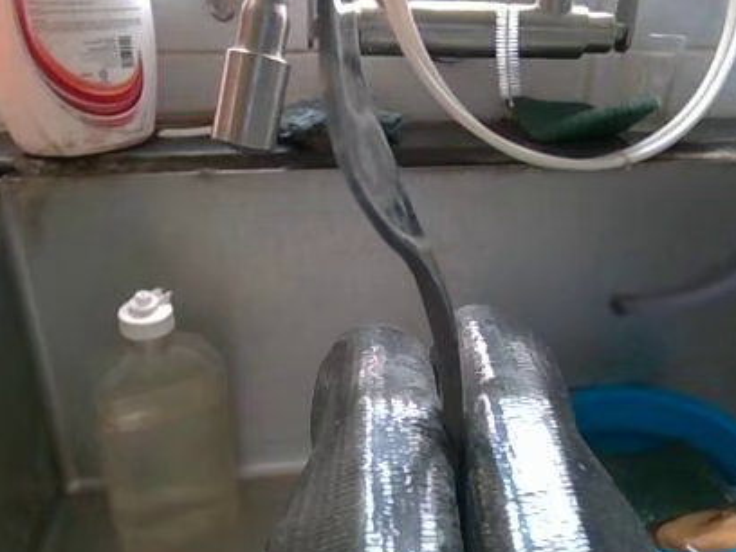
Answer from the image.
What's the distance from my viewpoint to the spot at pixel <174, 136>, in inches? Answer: Approximately 16.7 in
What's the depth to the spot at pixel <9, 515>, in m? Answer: Approximately 0.372 m
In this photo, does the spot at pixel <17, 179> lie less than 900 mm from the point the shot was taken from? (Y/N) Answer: Y
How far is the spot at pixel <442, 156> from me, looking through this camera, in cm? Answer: Approximately 41.4 cm
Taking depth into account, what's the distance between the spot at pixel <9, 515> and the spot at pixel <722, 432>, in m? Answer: Approximately 0.428 m
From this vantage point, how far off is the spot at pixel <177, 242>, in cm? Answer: Approximately 41.2 cm
